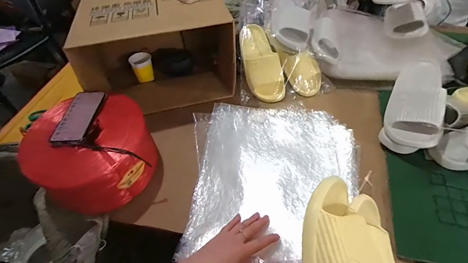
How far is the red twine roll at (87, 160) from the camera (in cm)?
62.1
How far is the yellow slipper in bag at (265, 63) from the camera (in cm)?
81.0
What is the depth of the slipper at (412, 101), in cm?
64.3
